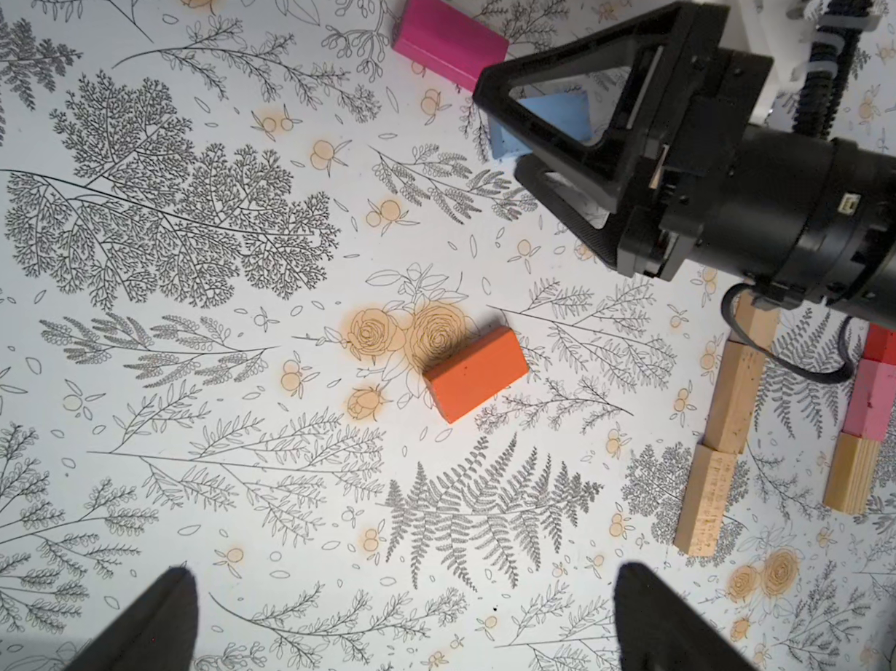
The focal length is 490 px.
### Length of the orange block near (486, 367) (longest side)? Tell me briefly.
At its longest, the orange block near (486, 367) measures roughly 6.0 centimeters.

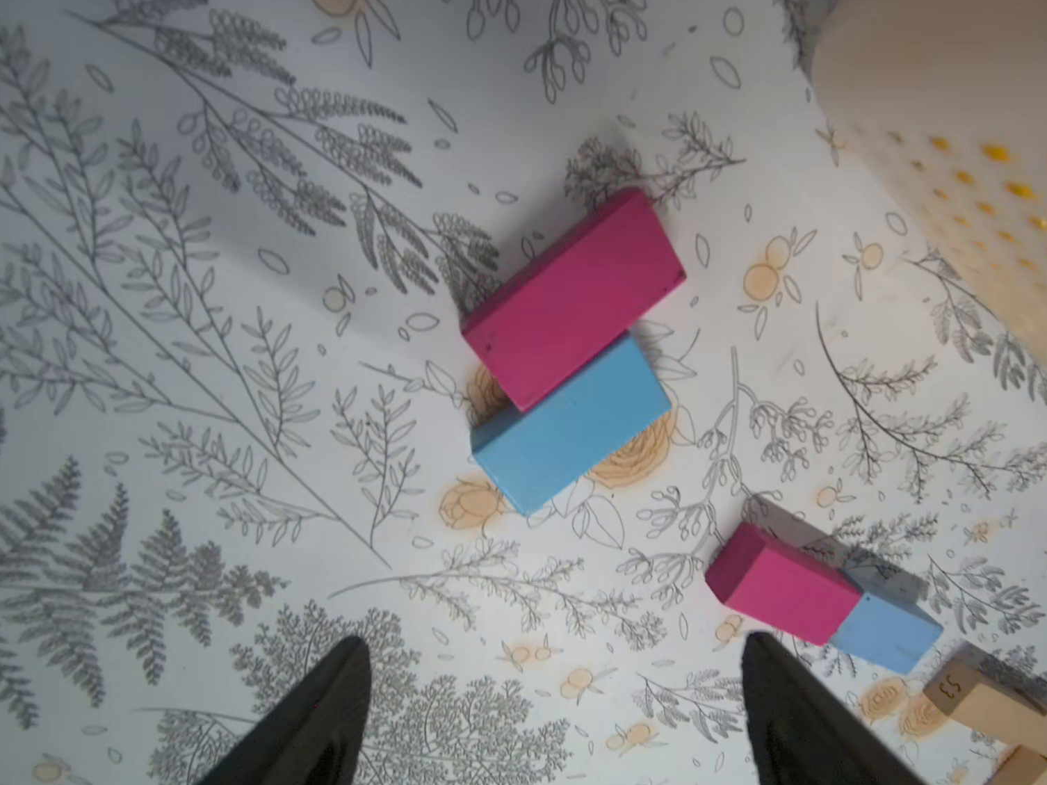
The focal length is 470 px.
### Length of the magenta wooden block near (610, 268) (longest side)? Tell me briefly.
At its longest, the magenta wooden block near (610, 268) measures roughly 5.9 centimeters.

